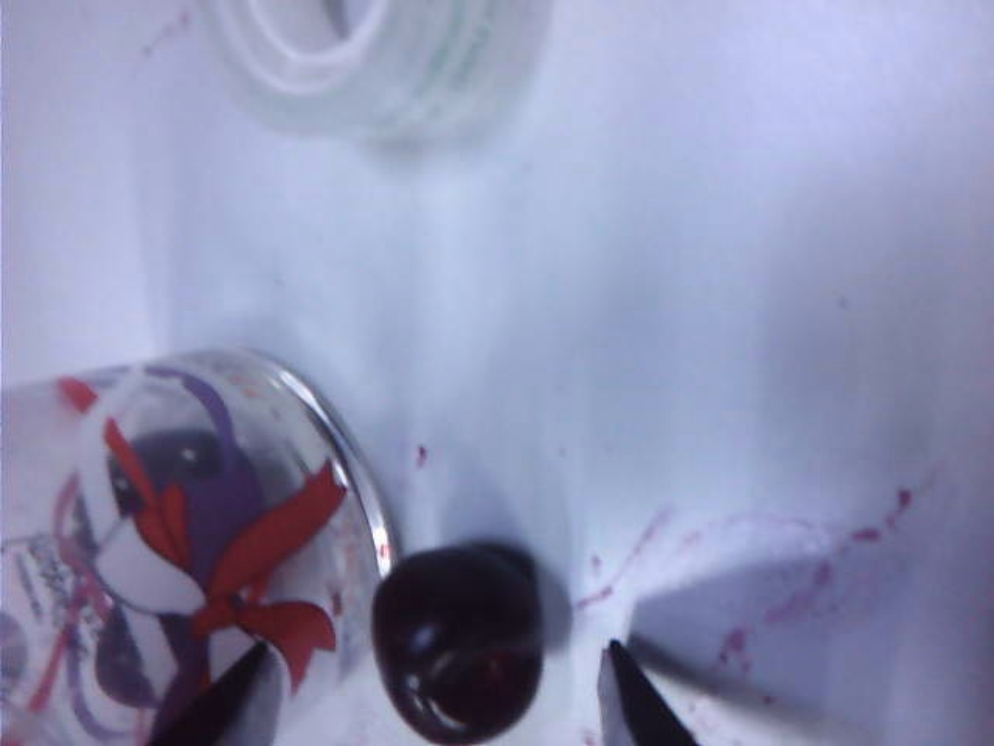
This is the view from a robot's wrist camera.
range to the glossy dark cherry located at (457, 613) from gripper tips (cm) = 0.5
